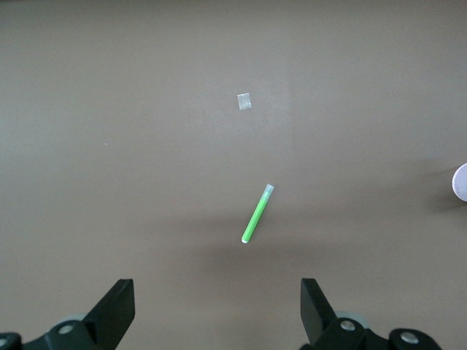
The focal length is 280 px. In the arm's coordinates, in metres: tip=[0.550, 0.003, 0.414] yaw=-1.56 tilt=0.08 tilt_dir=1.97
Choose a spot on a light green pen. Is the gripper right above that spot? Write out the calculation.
Light green pen: at (260, 208)
Where the gripper would land: (246, 184)
Gap right in the picture ≈ 0.027 m
Gap up in the picture ≈ -0.047 m
Picture right, in the arm's axes = (cos(yaw), sin(yaw)) = (cos(-1.56), sin(-1.56)) = (0.011, -1.000)
Picture up, in the arm's axes = (-sin(yaw), cos(yaw)) = (1.000, 0.011)
Move = gap right · picture right + gap up · picture up = 0.027 · (0.011, -1.000) + (-0.047) · (1.000, 0.011) = (-0.047, -0.028) m
Goal = tip + move = (0.550, 0.003) + (-0.047, -0.028) = (0.503, -0.025) m
Distance to move = √((-0.047)² + (-0.028)²) = 0.055 m
Lined up (within 0.02 m)? 0.055 ≥ 0.02, so no
